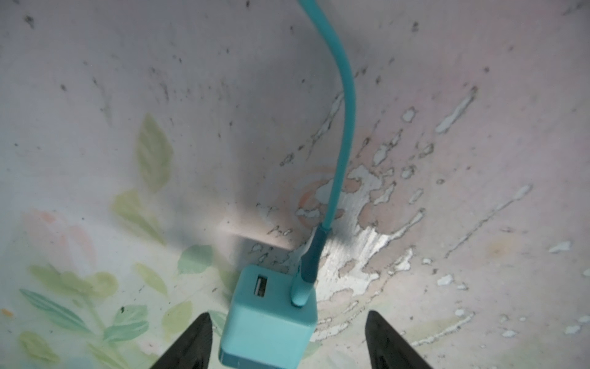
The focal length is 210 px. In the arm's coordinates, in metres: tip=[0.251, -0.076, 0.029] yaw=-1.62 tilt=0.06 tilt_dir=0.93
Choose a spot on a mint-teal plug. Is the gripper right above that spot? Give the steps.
Mint-teal plug: at (268, 319)
Spot straight below the gripper: (288, 315)
Offset right in the image ≈ -0.008 m
Offset up in the image ≈ 0.007 m
Image right, in the arm's axes = (cos(yaw), sin(yaw)) = (cos(-1.62), sin(-1.62)) = (-0.049, -0.999)
Image up, in the arm's axes = (-sin(yaw), cos(yaw)) = (0.999, -0.049)
Move = offset right * image right + offset up * image up = -0.008 * (-0.049, -0.999) + 0.007 * (0.999, -0.049) = (0.007, 0.008) m
Target = tip + move = (0.251, -0.076) + (0.007, 0.008) = (0.258, -0.068) m
Length of the move = sqrt(0.007^2 + 0.008^2) = 0.011 m
Lined up (within 0.02 m)? 0.011 < 0.02, so yes
